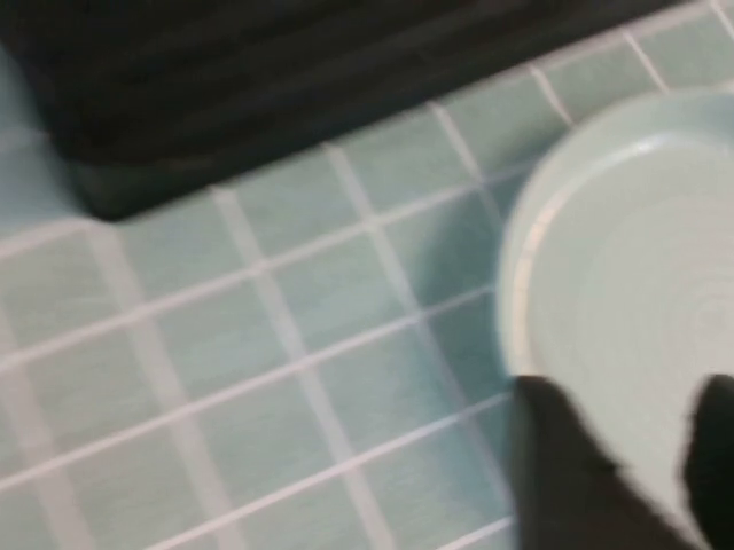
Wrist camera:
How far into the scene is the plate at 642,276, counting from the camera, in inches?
12.6 in
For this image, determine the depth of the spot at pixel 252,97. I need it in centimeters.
30.8 cm
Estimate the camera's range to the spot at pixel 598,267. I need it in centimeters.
32.0 cm
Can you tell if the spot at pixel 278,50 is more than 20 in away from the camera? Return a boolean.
false
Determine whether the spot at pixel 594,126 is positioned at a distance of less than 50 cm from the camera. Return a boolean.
true
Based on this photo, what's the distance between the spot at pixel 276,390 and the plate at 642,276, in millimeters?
173 mm
